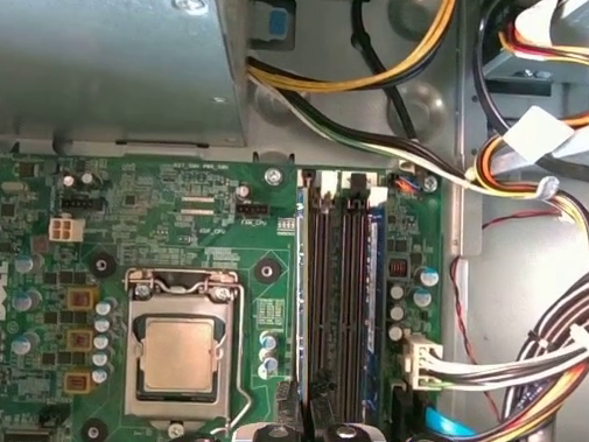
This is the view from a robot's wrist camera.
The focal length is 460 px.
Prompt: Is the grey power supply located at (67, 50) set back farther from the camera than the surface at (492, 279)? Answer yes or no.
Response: no

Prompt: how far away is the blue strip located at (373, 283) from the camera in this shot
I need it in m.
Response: approximately 0.189 m

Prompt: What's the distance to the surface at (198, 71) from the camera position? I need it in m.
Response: approximately 0.121 m

